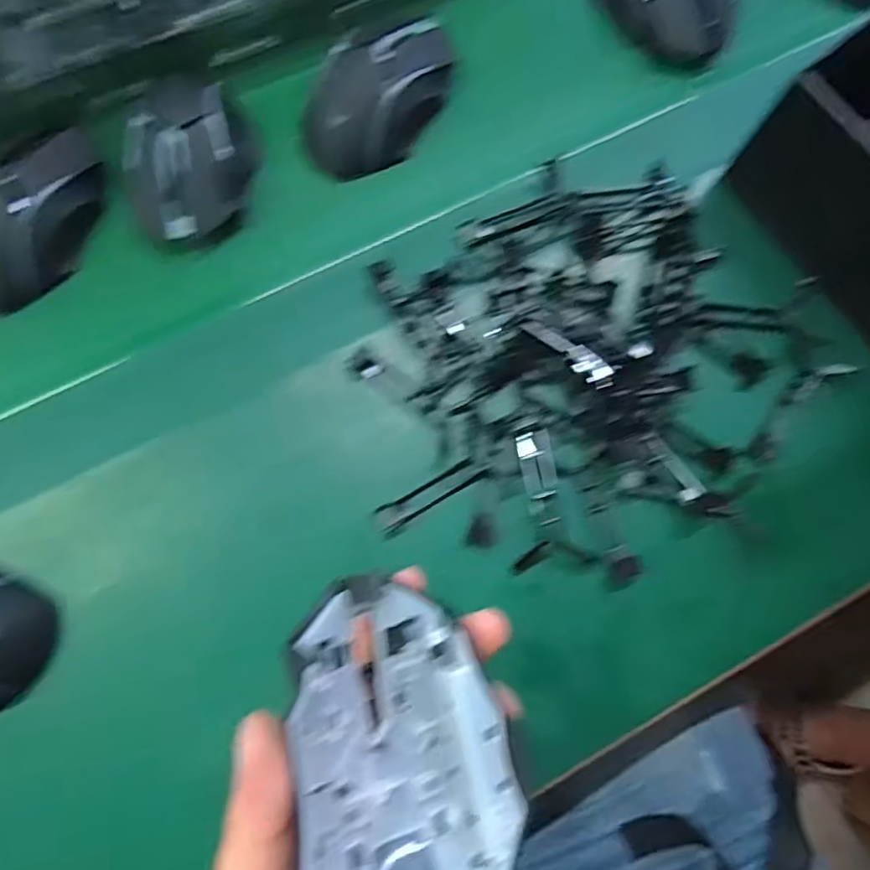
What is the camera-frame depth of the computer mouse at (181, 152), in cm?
38.4
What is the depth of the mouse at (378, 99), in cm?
39.9
